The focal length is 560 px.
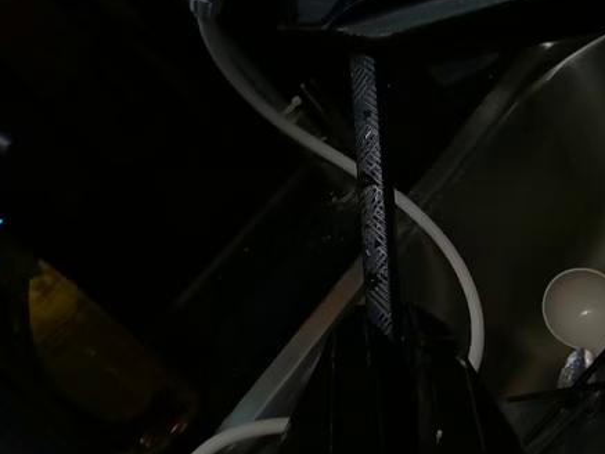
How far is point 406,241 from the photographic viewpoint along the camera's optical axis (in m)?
0.475

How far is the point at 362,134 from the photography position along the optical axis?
10.1 centimetres

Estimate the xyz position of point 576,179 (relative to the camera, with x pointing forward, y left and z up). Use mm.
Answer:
(546, -280, 49)

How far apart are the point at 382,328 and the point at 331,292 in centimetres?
36.7

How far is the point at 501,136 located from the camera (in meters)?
0.524

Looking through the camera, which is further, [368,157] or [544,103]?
[544,103]

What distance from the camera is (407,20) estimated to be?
0.087 m

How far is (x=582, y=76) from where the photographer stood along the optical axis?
0.523m

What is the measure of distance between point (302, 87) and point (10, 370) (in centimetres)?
31.1

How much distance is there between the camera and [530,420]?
470 mm

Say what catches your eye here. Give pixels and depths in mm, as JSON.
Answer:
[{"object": "white spoon", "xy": [583, 307], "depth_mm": 492}]

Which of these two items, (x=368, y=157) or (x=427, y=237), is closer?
(x=368, y=157)

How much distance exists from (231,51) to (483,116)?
27.3 centimetres

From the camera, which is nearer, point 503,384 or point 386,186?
point 386,186

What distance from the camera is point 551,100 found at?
53.1cm

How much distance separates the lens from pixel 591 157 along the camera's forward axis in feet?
1.782

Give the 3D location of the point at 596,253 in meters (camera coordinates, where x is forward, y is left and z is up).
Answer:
(0.543, -0.301, -0.027)

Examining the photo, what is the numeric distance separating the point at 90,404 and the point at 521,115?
0.461 meters
